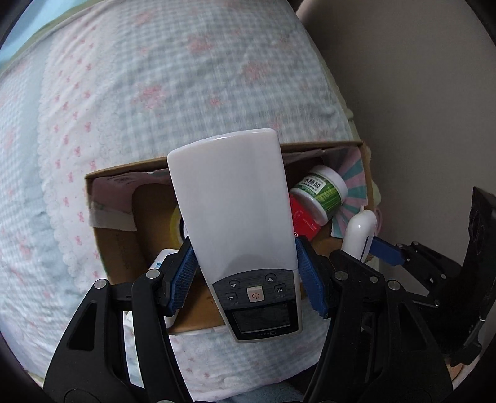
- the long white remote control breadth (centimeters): 5.3
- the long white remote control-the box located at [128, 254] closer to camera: long white remote control
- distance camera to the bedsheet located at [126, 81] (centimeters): 21.2
